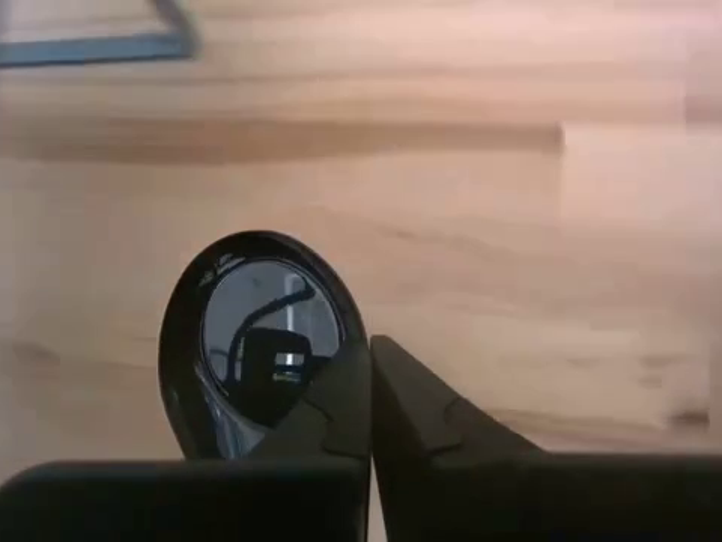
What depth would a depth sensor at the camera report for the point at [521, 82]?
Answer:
0.240 meters
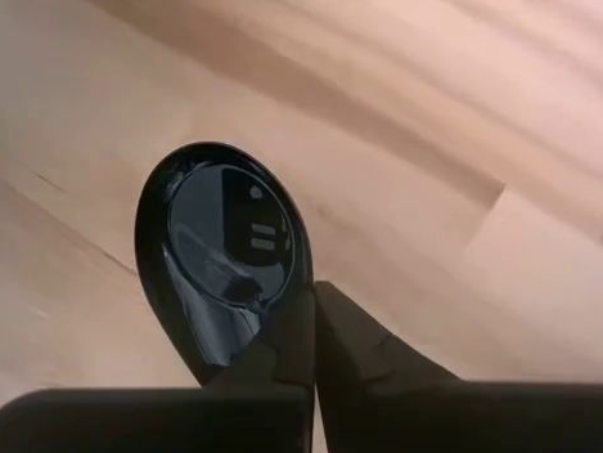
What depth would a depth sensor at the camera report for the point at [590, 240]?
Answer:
0.204 meters
